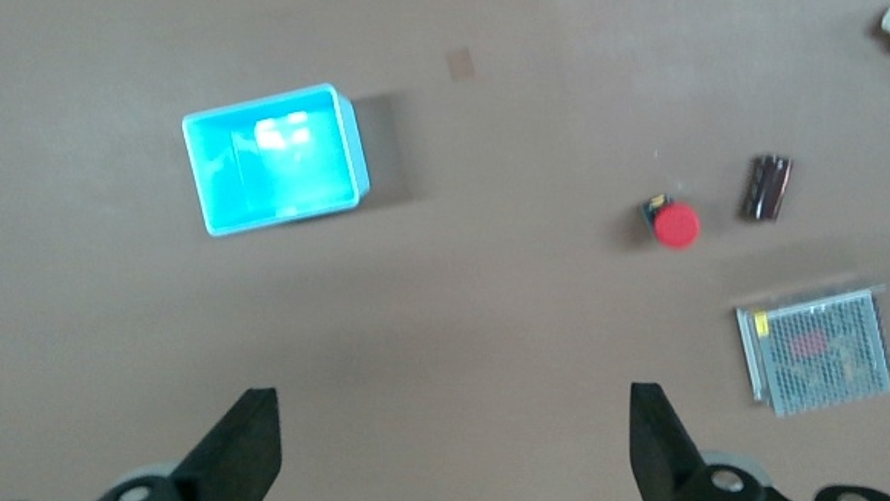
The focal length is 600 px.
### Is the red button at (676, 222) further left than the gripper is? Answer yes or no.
No.

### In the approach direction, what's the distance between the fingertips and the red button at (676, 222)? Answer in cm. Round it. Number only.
35

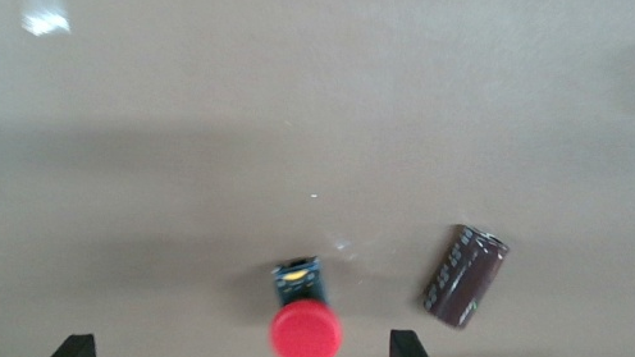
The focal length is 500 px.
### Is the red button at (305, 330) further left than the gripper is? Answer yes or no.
No.

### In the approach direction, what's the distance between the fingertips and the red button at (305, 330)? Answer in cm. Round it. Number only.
10

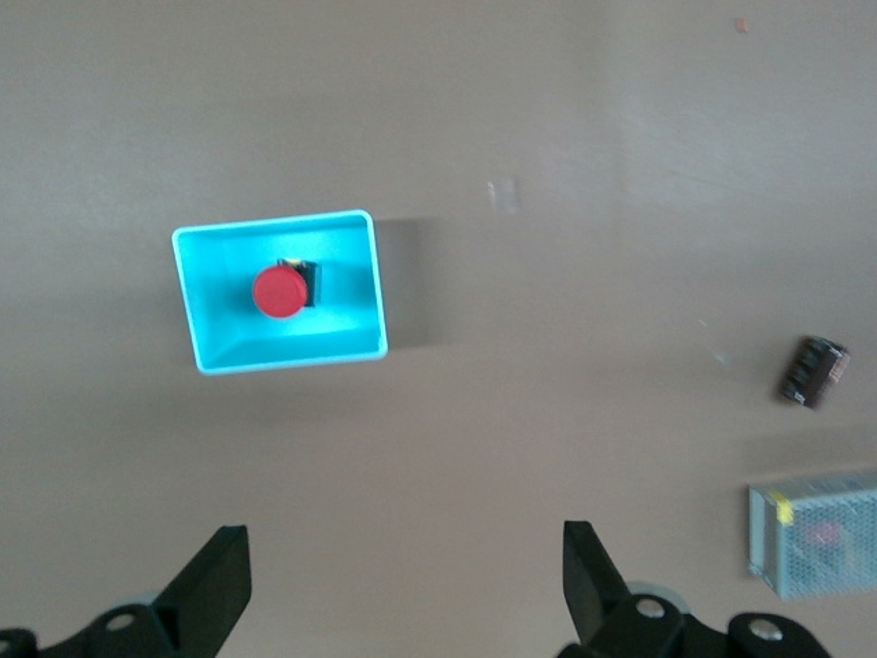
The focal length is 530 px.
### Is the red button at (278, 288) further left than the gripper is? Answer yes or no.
Yes.

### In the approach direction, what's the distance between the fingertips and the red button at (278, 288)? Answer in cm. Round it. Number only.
22

